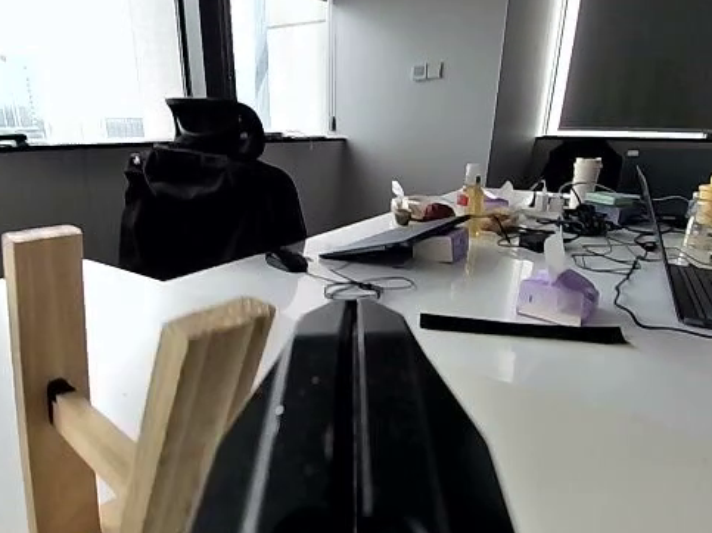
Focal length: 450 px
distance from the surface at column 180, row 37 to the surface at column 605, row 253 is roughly 1794 mm
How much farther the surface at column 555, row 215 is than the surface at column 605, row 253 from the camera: 299 mm.
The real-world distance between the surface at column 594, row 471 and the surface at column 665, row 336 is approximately 347 mm.
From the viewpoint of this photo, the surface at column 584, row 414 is 462 mm away.
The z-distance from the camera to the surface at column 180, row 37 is 1885 mm.
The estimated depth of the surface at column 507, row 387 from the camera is 508 mm.
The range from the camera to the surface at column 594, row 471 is 384 mm.
